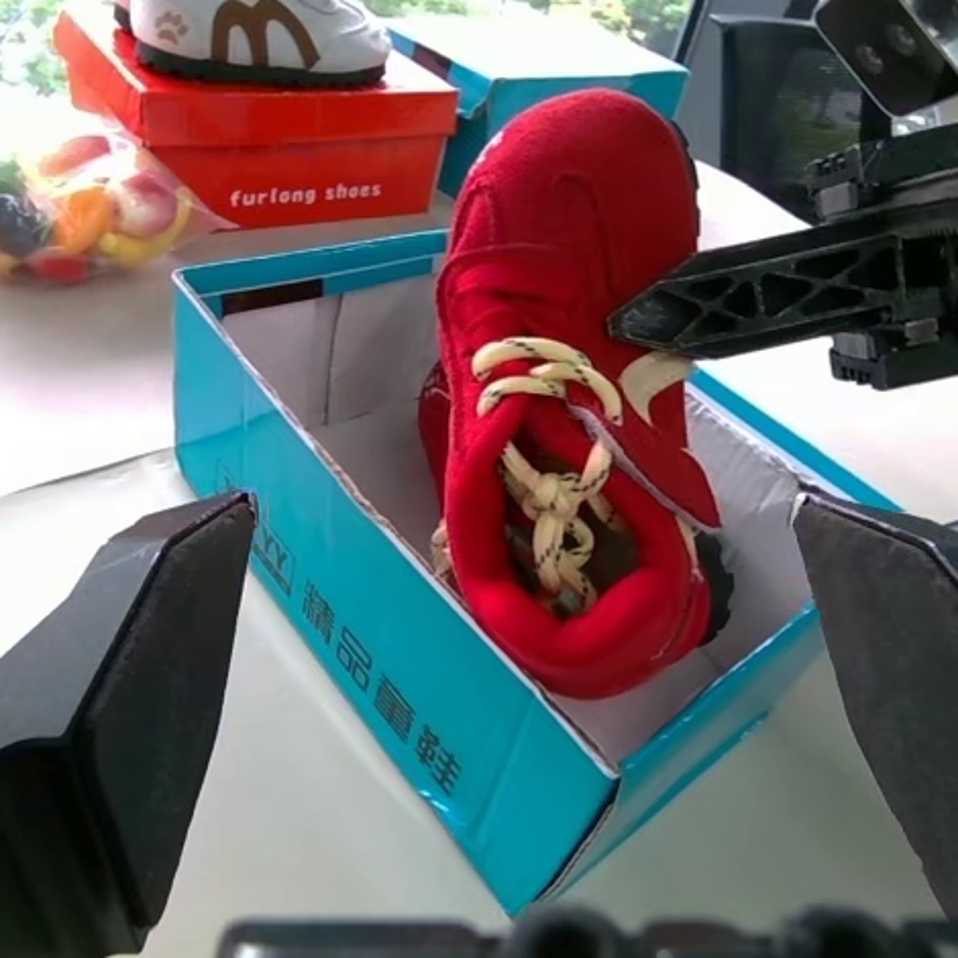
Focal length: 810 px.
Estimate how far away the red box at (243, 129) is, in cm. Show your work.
Actual span ≈ 20.0 cm
Opposite edges: (79, 107), (440, 156)
Span in pixels = sqrt((440 - 79)^2 + (156 - 107)^2) = 364 px
Distance = focal length * actual span / span in pixels = 810 * 20.0 / 364 = 44.5 cm
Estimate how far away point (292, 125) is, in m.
0.42
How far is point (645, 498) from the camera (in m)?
0.18
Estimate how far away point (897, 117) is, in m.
0.20
